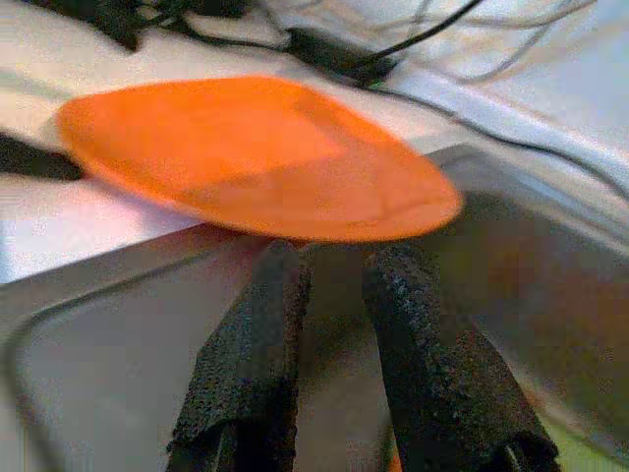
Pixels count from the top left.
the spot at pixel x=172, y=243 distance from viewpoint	6.9 in.
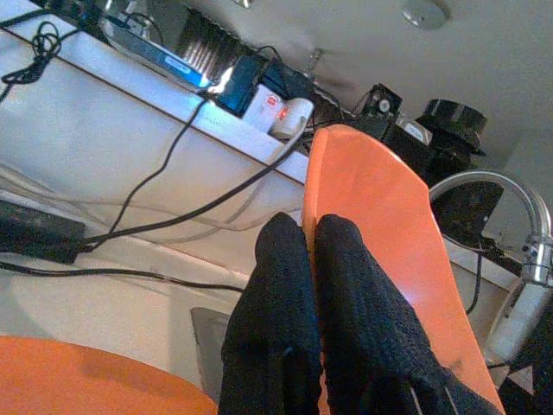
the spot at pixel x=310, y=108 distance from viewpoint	18.5 in.
